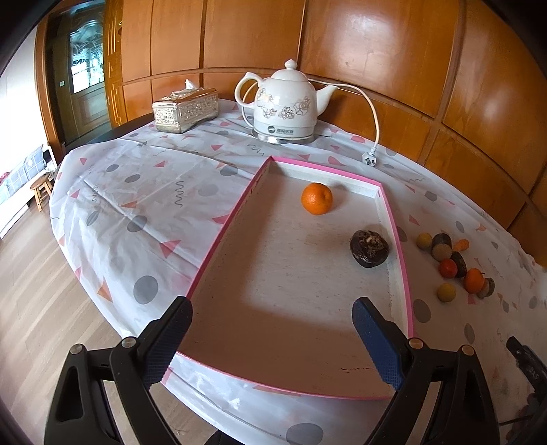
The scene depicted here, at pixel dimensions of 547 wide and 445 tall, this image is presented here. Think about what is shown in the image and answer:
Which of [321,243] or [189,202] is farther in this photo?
[189,202]

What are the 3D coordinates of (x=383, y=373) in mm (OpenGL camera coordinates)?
(47, -57, -65)

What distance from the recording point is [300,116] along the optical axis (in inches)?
15.13

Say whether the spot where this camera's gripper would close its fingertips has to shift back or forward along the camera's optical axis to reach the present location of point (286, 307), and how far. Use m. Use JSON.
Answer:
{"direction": "forward", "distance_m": 0.049}

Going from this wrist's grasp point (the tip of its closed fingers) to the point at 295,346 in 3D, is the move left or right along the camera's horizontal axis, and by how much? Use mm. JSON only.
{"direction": "right", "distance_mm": 19}

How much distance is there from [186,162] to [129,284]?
25.1 centimetres

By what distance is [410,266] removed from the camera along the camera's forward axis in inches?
8.94

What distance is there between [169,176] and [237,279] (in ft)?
0.776

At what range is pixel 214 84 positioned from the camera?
1.882 feet

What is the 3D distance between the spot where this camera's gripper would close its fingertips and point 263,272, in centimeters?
7.1

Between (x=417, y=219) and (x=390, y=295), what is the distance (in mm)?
193

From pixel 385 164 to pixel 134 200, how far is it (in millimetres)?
526

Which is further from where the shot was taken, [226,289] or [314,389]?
[226,289]

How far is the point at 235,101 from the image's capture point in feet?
1.940

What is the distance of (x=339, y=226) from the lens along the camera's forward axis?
258mm

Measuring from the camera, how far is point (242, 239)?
228 mm

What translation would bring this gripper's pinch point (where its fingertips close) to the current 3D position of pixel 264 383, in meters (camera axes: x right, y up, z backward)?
(-0.005, -0.058, 0.019)

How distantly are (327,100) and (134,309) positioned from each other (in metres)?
0.511

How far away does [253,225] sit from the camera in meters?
0.243

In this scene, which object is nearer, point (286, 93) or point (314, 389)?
point (314, 389)

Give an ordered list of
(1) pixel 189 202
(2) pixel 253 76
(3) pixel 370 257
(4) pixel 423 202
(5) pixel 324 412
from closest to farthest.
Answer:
(5) pixel 324 412
(3) pixel 370 257
(1) pixel 189 202
(4) pixel 423 202
(2) pixel 253 76

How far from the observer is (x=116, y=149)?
0.406m

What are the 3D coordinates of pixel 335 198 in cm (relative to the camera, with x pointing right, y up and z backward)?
(9.5, 6.0, -29.9)

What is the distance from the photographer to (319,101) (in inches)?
15.17

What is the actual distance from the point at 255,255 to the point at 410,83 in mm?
521

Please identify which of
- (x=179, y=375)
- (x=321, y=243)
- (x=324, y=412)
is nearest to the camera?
(x=324, y=412)

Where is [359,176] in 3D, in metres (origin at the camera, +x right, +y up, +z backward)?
(0.138, 0.098, -0.303)
